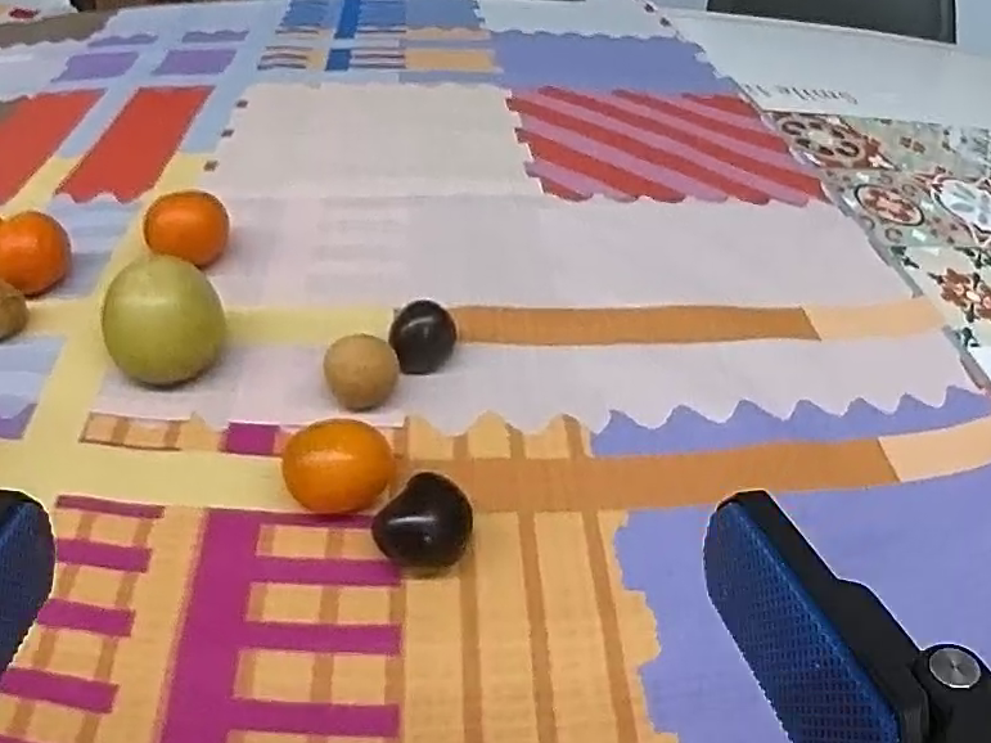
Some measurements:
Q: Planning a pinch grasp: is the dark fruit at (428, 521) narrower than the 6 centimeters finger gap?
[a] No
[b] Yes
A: [b]
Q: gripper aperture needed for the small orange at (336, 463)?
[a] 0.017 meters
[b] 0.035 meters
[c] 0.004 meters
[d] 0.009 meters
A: [b]
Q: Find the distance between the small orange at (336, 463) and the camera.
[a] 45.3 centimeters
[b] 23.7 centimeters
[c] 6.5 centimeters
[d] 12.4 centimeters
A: [b]
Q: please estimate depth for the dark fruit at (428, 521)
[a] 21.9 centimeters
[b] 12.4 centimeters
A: [a]
